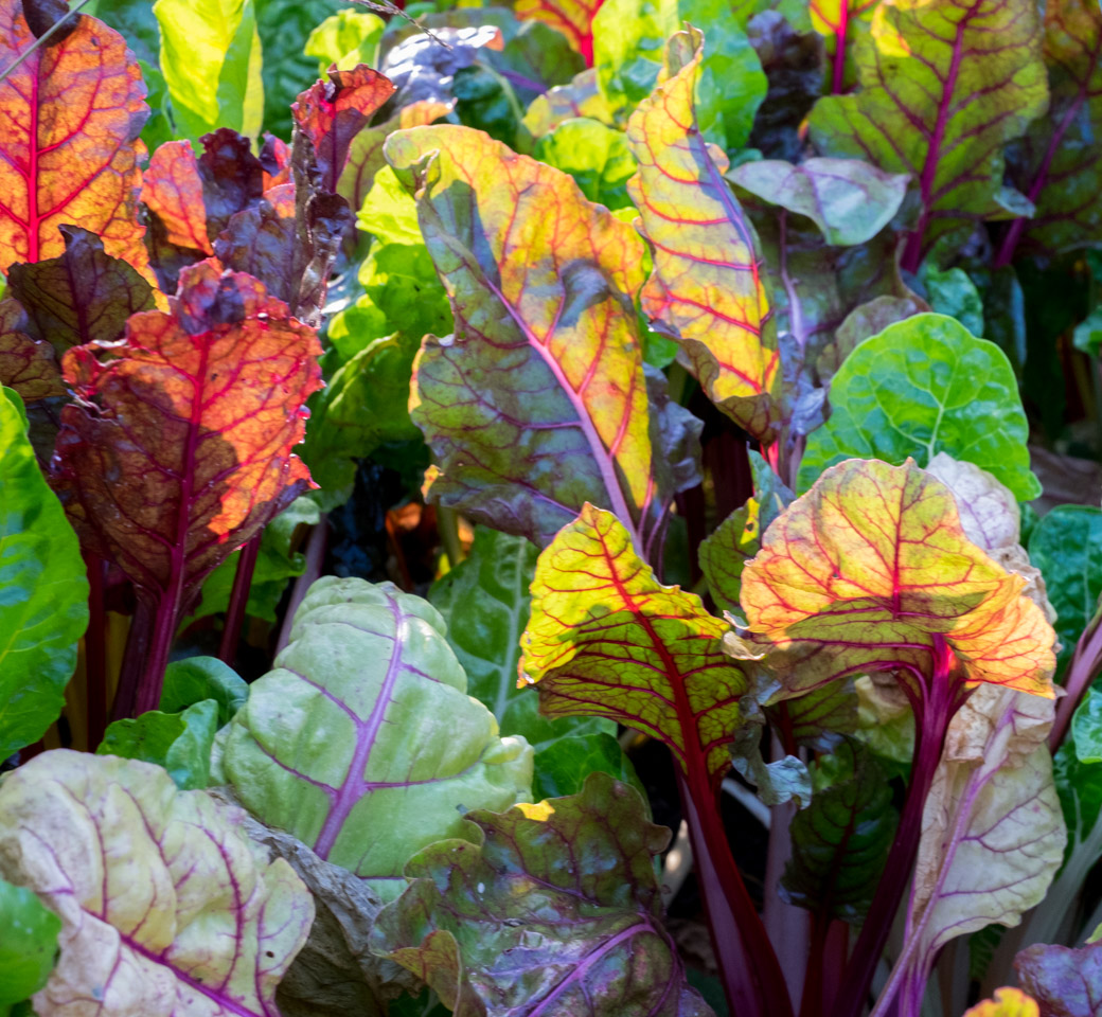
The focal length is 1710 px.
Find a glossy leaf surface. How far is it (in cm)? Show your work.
Pixel: (704, 250)
Opposite edges: (670, 42), (756, 435)
Apparent size = √((756 - 670)² + (435 - 42)²) = 402 px
True size ≈ 24.4 cm
Depth = focal length · true size / apparent size = 1710 · 24.4 / 402 = 103.8 cm
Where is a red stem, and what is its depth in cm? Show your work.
Pixel: (94, 650)
Opposite edges: (94, 555), (94, 749)
Apparent size = 749 - 555 = 194 px
True size ≈ 11.6 cm
Depth = focal length · true size / apparent size = 1710 · 11.6 / 194 = 102.2 cm
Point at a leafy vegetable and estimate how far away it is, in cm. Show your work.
Pixel: (370, 734)
Opposite edges: (304, 600), (423, 844)
Apparent size = √((423 - 304)² + (844 - 600)²) = 271 px
True size ≈ 14.6 cm
Depth = focal length · true size / apparent size = 1710 · 14.6 / 271 = 92.1 cm
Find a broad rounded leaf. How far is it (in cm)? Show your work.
Pixel: (531, 344)
Opposite edges: (475, 132), (574, 513)
Apparent size = √((574 - 475)² + (513 - 132)²) = 394 px
True size ≈ 23.9 cm
Depth = focal length · true size / apparent size = 1710 · 23.9 / 394 = 103.7 cm
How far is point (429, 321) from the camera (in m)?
1.149
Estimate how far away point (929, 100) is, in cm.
130.2
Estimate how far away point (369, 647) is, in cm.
93.2
